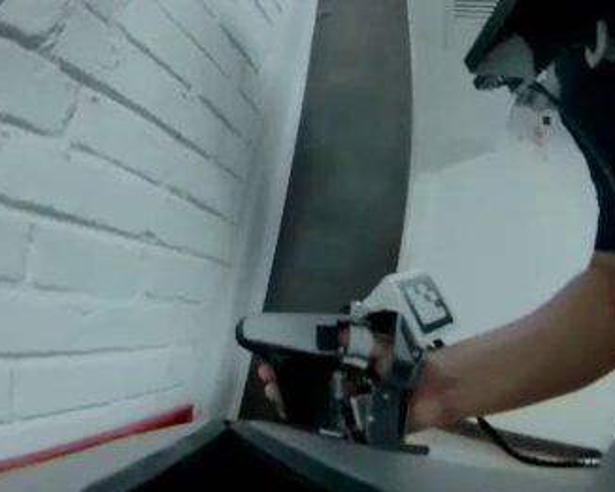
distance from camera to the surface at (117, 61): 21 centimetres
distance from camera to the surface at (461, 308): 271 centimetres
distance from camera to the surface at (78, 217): 19 centimetres
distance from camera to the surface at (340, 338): 23 centimetres
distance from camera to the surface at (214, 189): 37 centimetres
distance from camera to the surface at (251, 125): 43 centimetres
